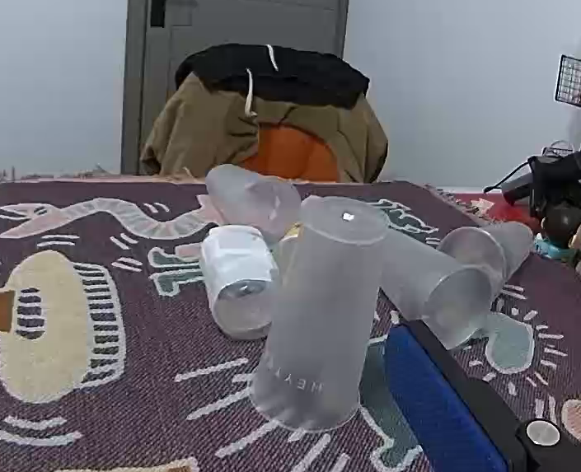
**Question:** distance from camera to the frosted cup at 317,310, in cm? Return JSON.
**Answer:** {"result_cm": 31.6}

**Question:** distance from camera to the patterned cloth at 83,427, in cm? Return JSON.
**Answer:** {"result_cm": 30.3}

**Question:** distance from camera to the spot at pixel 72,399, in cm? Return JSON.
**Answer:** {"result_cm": 32.3}

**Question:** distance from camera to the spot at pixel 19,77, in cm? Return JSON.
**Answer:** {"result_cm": 157.9}

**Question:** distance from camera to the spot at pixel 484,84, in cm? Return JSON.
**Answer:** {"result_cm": 130.7}

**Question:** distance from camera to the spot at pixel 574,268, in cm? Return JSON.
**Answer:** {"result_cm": 64.2}

